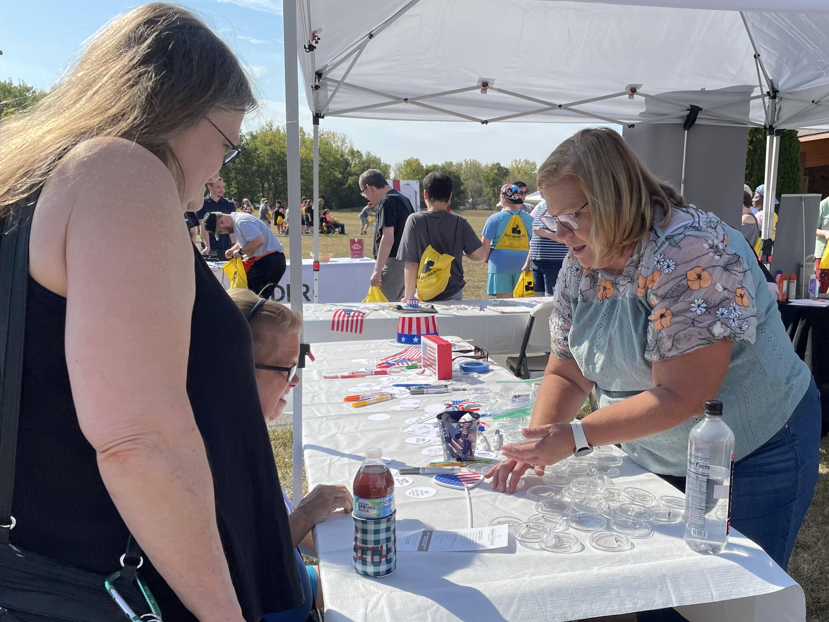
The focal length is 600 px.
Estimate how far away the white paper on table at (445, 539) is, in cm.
117.4
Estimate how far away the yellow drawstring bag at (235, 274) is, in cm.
613.3
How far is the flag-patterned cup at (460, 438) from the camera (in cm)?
157.4
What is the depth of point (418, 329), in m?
3.045
